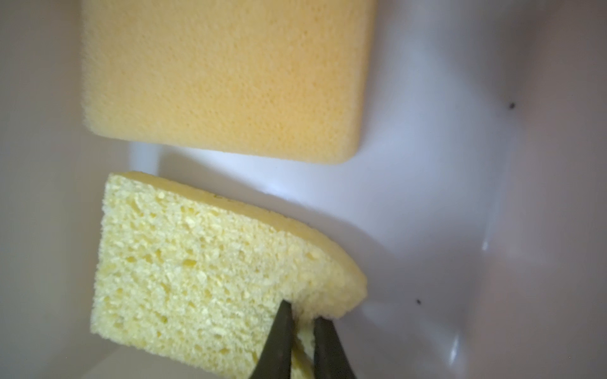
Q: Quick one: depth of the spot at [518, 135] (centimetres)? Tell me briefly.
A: Depth: 7.9 cm.
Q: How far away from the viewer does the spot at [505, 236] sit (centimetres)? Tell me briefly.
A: Roughly 8.4 cm.
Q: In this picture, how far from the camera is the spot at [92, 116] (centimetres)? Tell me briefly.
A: 9.2 cm from the camera.
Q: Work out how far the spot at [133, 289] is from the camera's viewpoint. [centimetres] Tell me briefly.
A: It's 9.5 cm away.
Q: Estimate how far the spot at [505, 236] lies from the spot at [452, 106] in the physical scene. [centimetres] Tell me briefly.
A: 5.2 cm or so.
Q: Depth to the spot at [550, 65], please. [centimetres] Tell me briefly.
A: It's about 7.5 cm away.
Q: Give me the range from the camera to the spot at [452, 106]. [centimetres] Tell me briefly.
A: Approximately 8.3 cm.
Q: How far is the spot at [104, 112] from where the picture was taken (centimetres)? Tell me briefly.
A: The spot at [104, 112] sits about 8.9 cm away.
